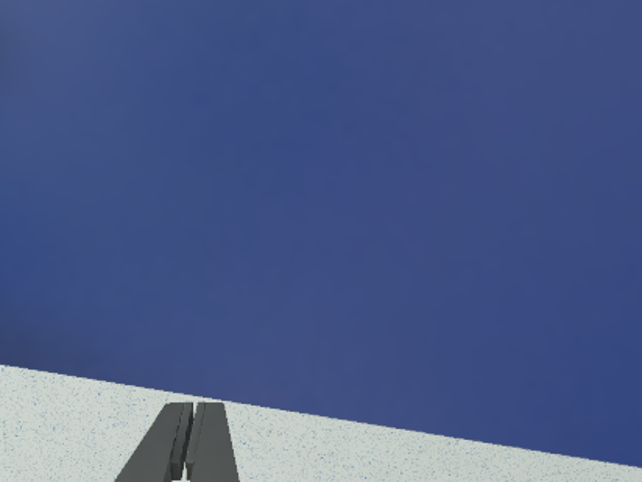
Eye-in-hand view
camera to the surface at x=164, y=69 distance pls 0.236 m.
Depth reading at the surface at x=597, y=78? 0.243 m.
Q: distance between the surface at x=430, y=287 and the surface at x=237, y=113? 0.109 m.
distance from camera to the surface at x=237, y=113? 0.242 m.
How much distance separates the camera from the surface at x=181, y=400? 1.257 m.
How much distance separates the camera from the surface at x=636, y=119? 0.249 m.
